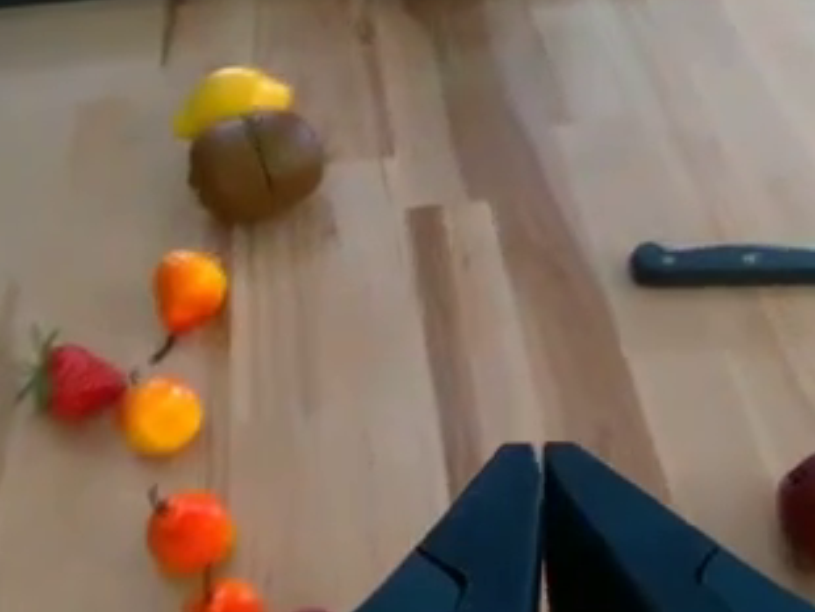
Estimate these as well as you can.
**Question:** I'd like to know the width of the green-brown fruit at (x=256, y=156).
**Answer:** 0.065 meters

**Question:** please estimate depth for the yellow lemon at (x=237, y=90)
**Answer:** 0.429 meters

**Question:** Compute the depth of the green-brown fruit at (x=256, y=156) in camera coordinates.
**Answer:** 0.410 meters

